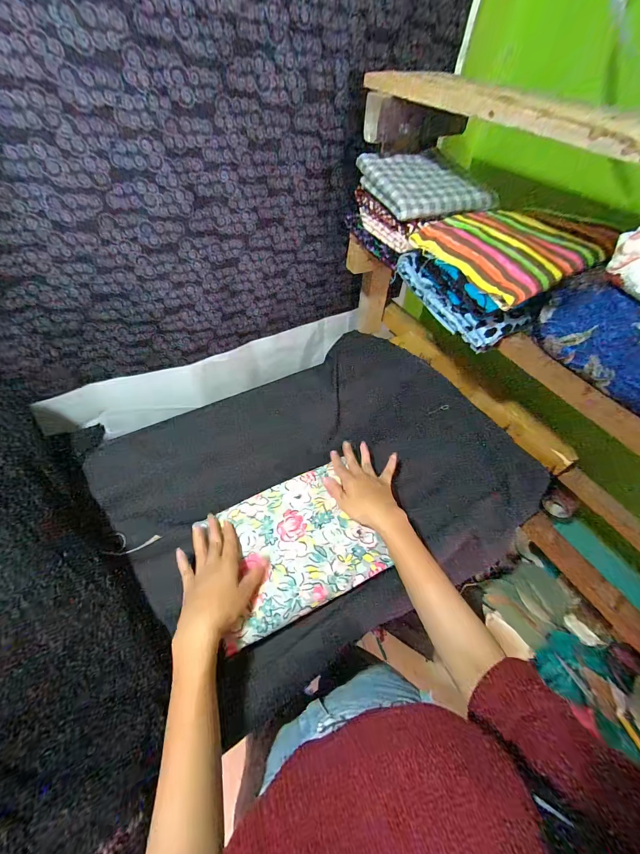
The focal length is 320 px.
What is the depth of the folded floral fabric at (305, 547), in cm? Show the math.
Edges: (224, 645), (392, 560)
True span ≈ 26.8 cm
Span in pixels = √((392 − 224)² + (645 − 560)²) = 188 px
Depth = focal length × true span / span in pixels = 320 × 26.8 / 188 = 45.6 cm
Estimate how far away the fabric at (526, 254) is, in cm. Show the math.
Edges: (412, 233), (608, 258)
True span ≈ 29.4 cm
Span in pixels = √((608 − 412)² + (258 − 233)²) = 198 px
Depth = focal length × true span / span in pixels = 320 × 29.4 / 198 = 47.5 cm
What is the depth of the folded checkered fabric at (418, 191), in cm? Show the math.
Edges: (356, 160), (497, 204)
True span ≈ 25.1 cm
Span in pixels = √((497 − 356)² + (204 − 160)²) = 148 px
Depth = focal length × true span / span in pixels = 320 × 25.1 / 148 = 54.3 cm
